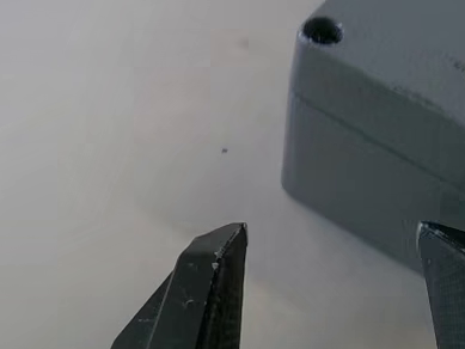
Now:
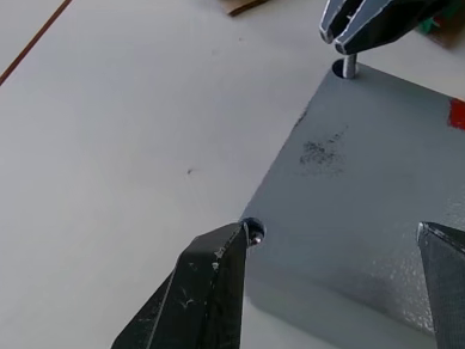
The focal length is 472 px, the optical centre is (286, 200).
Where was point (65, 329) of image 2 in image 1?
[64, 167]
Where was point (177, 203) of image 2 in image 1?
[227, 67]
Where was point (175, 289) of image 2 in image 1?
on the gripper
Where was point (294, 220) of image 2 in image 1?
[391, 36]
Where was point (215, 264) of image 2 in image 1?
on the gripper
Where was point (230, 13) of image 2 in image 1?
out of view
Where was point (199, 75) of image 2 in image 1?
out of view
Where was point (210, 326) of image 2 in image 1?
on the gripper
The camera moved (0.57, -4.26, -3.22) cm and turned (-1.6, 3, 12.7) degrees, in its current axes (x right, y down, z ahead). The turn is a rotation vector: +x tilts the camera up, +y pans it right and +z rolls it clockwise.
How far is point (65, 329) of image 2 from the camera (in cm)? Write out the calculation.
In image 1: (64, 167)
Lens distortion: small
Without the rotation = (64, 167) rotated by (1.6, -3, -12.7) degrees = (30, 207)
Parallax in y = 207 - 329 = -122 px
Pixels from centre = 207 - 200 = 7 px
Depth = (focal length × move down - pixels from centre × move ahead) / parallax = (472 × (-4.26) - 7 × (-3.22)) / (-122) = (-2010.72 - (-22.54)) / (-122) = -1988.18 / (-122) = 16.3 cm
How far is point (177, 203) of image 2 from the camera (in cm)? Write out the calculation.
In image 1: (227, 67)
Lens distortion: small
Without the rotation = (227, 67) rotated by (1.6, -3, -12.7) degrees = (171, 71)
Parallax in y = 71 - 203 = -132 px
Pixels from centre = 71 - 200 = -129 px
Depth = (focal length × move down - pixels from centre × move ahead) / parallax = (472 × (-4.26) - (-129) × (-3.22)) / (-132) = (-2010.72 - 415.38) / (-132) = -2426.1 / (-132) = 18.4 cm
